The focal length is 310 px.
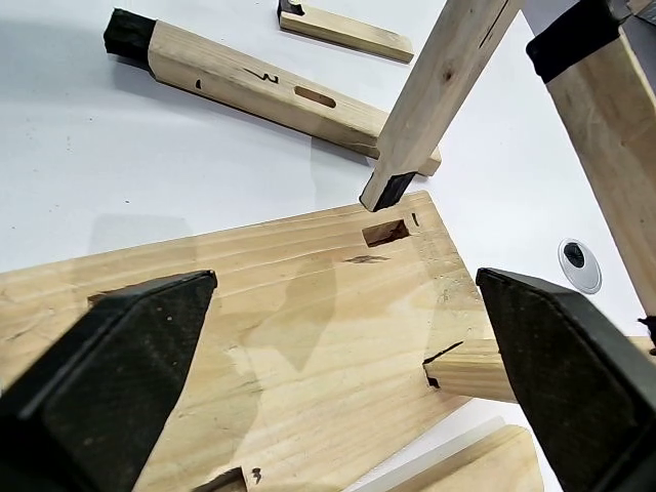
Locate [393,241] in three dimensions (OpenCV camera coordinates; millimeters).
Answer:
(38, -14, 207)

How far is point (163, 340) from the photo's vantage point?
0.07 meters

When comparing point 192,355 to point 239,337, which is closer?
point 192,355

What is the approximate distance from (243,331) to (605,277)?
1.222 ft

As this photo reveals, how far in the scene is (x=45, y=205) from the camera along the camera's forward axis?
165 millimetres

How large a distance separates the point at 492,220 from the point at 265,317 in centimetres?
23.7

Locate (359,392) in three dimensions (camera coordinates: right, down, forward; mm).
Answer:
(12, 68, 163)

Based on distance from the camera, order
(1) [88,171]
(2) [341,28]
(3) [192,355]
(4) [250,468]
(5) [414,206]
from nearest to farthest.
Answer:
1. (3) [192,355]
2. (4) [250,468]
3. (1) [88,171]
4. (5) [414,206]
5. (2) [341,28]

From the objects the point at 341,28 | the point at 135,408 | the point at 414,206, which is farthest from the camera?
the point at 341,28

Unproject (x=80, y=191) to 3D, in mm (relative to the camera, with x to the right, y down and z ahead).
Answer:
(-143, -40, 173)

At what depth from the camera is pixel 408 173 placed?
0.16m

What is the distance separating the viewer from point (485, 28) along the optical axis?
0.12 metres

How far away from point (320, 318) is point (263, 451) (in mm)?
67

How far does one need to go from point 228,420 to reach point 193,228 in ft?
0.36

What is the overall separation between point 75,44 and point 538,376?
12.10 inches

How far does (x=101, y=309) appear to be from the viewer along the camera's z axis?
0.204ft

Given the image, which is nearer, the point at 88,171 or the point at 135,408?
the point at 135,408

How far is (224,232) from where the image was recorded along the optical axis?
0.557 feet

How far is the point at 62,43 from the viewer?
7.86 inches

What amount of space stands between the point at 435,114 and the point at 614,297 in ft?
1.06

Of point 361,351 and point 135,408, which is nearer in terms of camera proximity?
point 135,408

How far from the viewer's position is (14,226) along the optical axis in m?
0.16

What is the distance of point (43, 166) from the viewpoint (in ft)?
0.56
